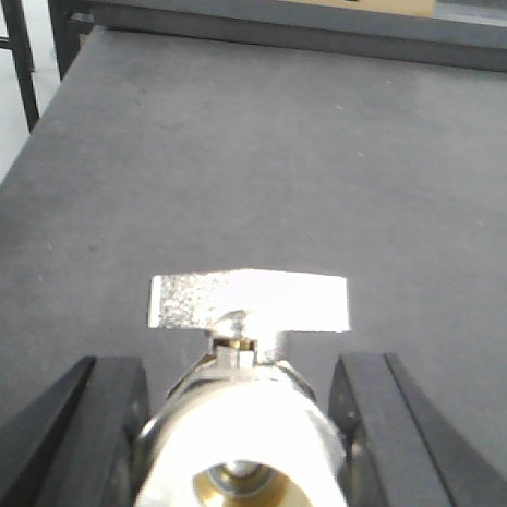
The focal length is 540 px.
In real life, the flat silver handle @ <249, 302> is about 4.9 cm long.
From where the picture was taken, the chrome valve @ <241, 417> is about 9.5 cm away.
The camera's distance to the flat silver handle @ <249, 302> comes out to 12.2 cm.
The straight-line distance between the flat silver handle @ <249, 302> and the chrome valve @ <241, 417> is 3.2 cm.
